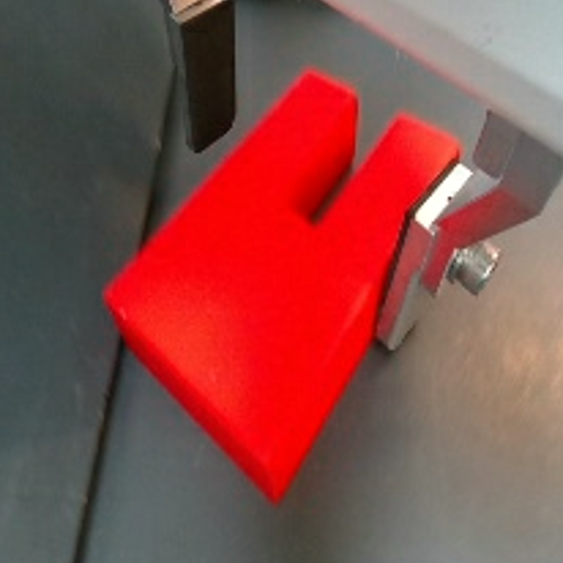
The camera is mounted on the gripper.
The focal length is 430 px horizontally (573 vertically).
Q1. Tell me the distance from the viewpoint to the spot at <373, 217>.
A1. about 13.7 centimetres

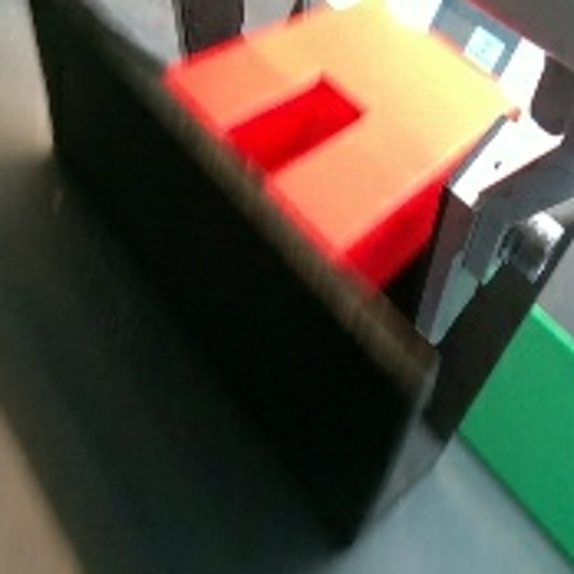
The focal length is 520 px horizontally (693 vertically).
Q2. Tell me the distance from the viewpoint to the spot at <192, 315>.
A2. about 11.9 centimetres

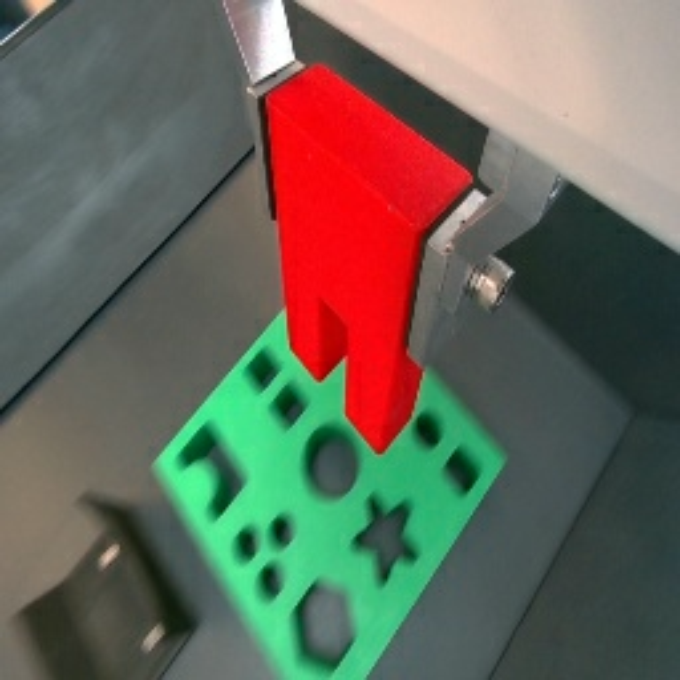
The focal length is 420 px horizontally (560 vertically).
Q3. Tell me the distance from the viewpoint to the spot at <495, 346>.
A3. about 45.2 centimetres

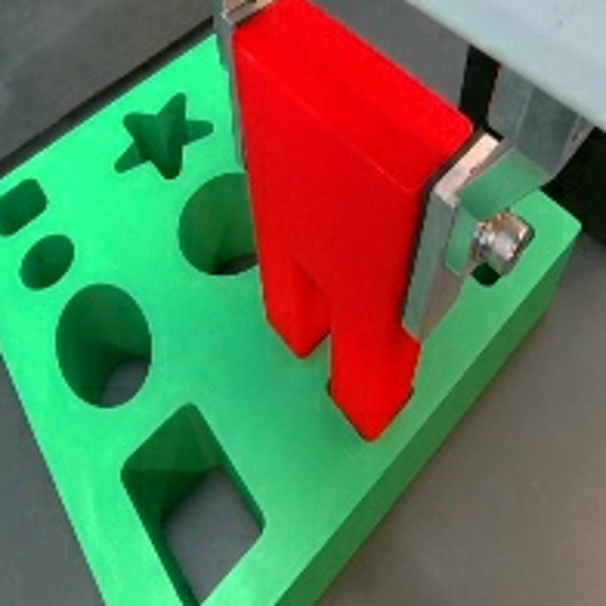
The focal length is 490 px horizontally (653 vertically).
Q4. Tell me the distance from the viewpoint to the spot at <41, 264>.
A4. about 25.0 centimetres

